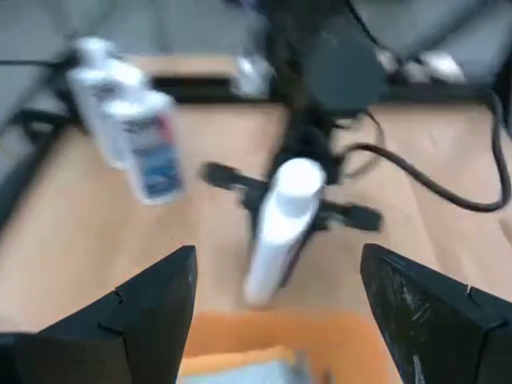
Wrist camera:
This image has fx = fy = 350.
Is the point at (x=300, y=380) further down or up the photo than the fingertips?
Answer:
down
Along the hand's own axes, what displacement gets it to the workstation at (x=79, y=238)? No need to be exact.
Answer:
left by 22 cm; down by 14 cm; forward by 29 cm
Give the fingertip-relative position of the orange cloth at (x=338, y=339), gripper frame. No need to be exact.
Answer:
right by 7 cm; down by 17 cm; forward by 15 cm
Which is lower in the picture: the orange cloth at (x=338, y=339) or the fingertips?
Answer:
the orange cloth at (x=338, y=339)
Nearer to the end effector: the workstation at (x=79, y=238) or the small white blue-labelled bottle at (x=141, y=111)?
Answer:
the small white blue-labelled bottle
